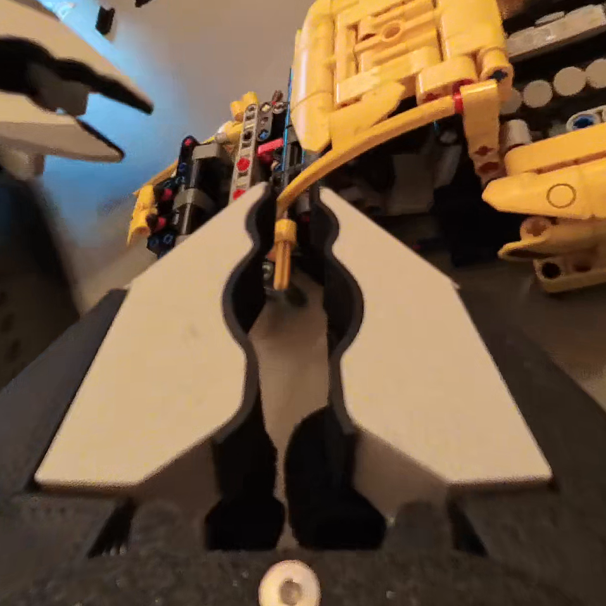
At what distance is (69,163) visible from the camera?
344 mm

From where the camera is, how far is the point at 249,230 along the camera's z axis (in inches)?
4.38

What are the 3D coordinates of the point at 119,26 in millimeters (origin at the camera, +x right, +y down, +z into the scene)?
(-152, -232, 396)

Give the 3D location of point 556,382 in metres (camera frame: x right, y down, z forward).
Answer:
(0.038, 0.011, 0.079)

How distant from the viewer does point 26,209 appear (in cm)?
32.5

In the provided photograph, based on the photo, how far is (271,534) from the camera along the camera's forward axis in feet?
0.569

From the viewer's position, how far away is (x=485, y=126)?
12.3 cm

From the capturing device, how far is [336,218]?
0.379ft

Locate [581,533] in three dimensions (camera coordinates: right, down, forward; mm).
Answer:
(32, 25, 62)

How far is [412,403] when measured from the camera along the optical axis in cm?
7.6

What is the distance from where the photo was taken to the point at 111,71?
241mm

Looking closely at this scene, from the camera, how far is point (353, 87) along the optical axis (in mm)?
138
